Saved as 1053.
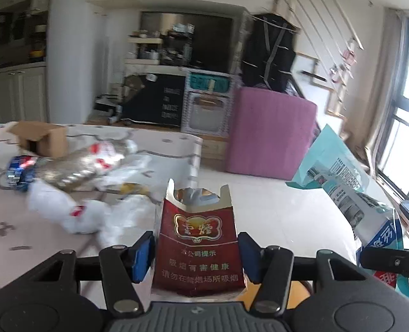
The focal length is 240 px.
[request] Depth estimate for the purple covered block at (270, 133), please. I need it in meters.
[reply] 1.96 m
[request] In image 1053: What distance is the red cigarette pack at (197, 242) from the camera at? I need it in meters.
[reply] 0.12 m
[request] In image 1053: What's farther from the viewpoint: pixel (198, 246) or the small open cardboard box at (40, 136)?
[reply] The small open cardboard box at (40, 136)
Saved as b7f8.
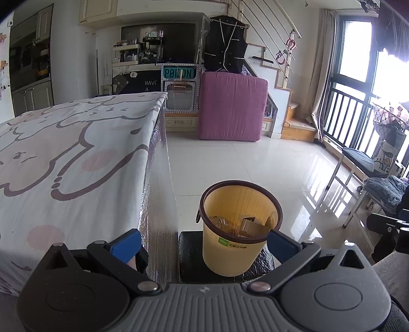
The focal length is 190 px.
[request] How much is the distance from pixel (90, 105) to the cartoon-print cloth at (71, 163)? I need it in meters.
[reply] 0.42 m
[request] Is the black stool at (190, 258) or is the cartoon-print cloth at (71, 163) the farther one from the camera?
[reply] The black stool
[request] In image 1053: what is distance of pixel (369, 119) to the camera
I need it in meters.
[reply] 2.37 m
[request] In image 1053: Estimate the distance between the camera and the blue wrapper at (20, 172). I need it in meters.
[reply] 0.35 m
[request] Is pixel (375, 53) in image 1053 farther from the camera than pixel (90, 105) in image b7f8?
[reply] Yes
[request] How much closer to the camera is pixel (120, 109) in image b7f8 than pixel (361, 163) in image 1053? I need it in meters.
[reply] 1.89 m
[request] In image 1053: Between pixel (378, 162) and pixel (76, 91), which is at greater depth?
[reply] Pixel (378, 162)
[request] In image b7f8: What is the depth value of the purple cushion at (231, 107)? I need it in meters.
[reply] 1.90 m
